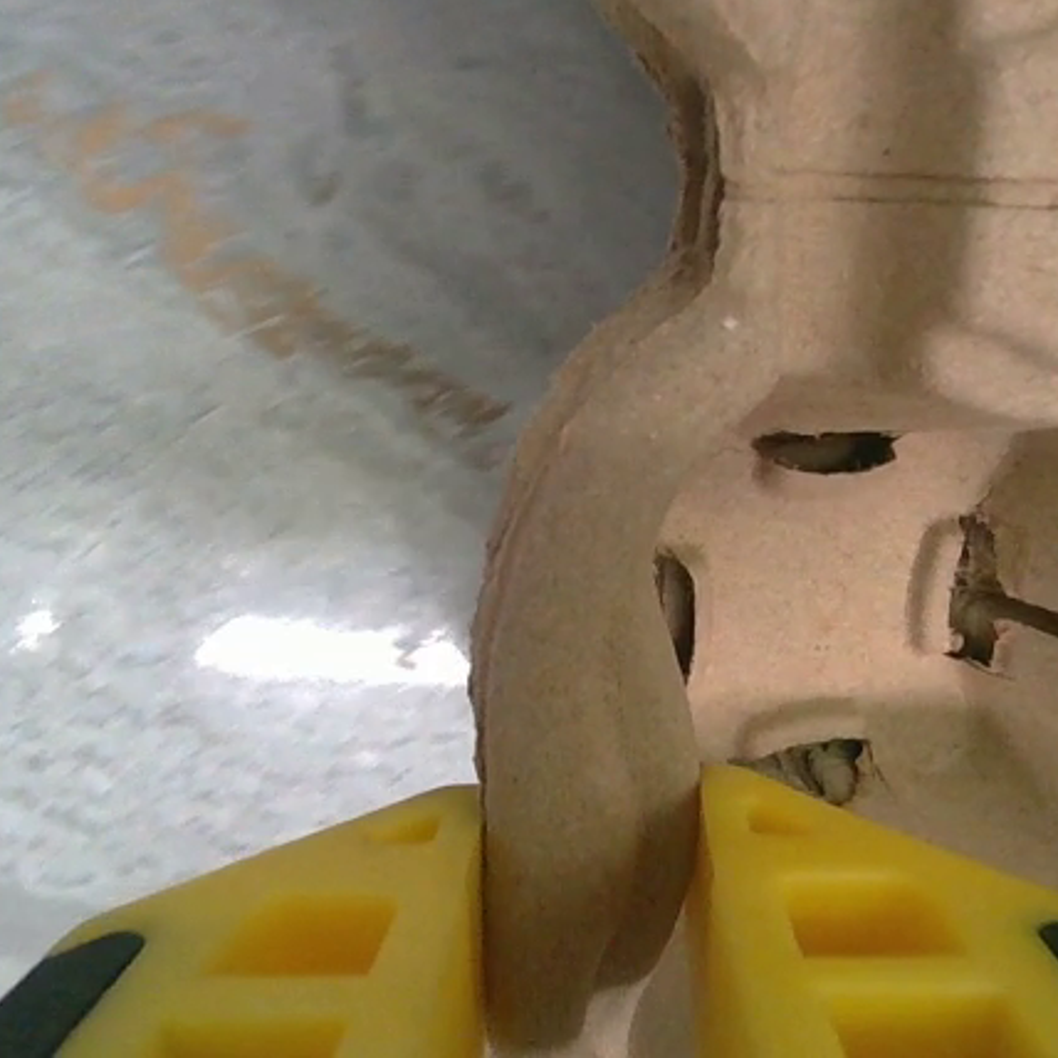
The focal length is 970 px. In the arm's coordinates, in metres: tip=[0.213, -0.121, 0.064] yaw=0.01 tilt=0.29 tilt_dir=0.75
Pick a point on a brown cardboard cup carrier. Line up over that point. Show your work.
Brown cardboard cup carrier: at (952, 367)
Going straight down, the gripper lands at: (581, 831)
Offset right in the image ≈ 0.029 m
Offset up in the image ≈ 0.045 m
Image right, in the arm's axes = (cos(yaw), sin(yaw)) = (cos(0.01), sin(0.01)) = (1.000, 0.010)
Image up, in the arm's axes = (-sin(yaw), cos(yaw)) = (-0.010, 1.000)
Move = offset right × image right + offset up × image up = 0.029 × (1.000, 0.010) + 0.045 × (-0.010, 1.000) = (0.029, 0.045) m
New position = tip + move = (0.213, -0.121) + (0.029, 0.045) = (0.242, -0.076) m
Length of the move = √(0.029² + 0.045²) = 0.054 m
Lined up already (within 0.02 m)? 0.054 ≥ 0.02, so no
